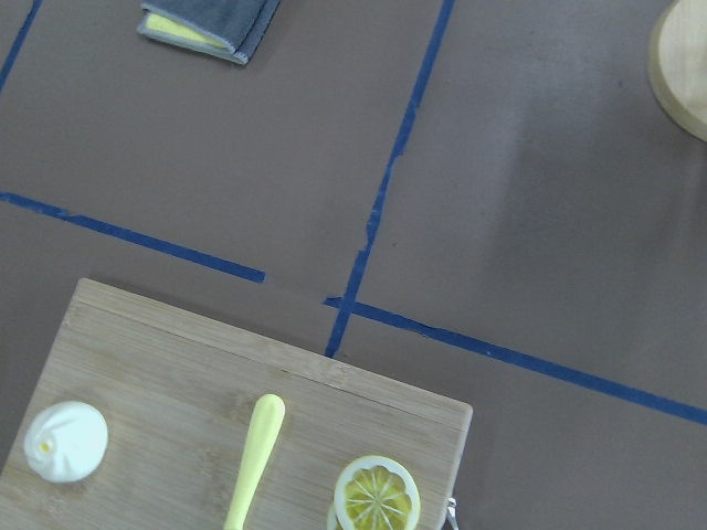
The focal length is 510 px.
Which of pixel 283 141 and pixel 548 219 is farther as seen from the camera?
pixel 283 141

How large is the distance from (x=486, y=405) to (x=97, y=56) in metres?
0.470

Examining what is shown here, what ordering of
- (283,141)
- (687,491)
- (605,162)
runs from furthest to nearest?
(283,141)
(605,162)
(687,491)

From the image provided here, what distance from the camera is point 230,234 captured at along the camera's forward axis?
1.407 feet

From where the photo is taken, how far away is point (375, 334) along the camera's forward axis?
394 mm

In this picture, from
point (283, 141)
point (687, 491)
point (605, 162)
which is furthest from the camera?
point (283, 141)

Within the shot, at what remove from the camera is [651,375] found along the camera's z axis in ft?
1.180

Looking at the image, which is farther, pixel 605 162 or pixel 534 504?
pixel 605 162

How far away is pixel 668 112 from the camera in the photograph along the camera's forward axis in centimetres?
39.5

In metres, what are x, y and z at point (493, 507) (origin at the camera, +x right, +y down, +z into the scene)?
(0.096, 0.170, 0.356)

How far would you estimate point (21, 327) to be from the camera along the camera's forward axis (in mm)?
439

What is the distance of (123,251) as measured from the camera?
0.440 m

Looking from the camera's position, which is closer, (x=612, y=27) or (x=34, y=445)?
(x=34, y=445)

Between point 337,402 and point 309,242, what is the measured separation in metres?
0.129

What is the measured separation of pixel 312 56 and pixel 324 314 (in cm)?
23.0

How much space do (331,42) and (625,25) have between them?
245mm

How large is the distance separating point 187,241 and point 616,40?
0.392m

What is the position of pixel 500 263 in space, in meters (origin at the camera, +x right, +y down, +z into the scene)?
(0.112, 0.000, 0.391)

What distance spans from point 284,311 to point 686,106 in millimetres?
347

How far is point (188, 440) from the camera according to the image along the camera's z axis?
381 mm

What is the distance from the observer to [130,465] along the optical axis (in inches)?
15.08

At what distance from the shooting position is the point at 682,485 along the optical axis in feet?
1.123

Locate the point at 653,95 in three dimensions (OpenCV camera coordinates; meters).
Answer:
(0.236, -0.133, 0.402)
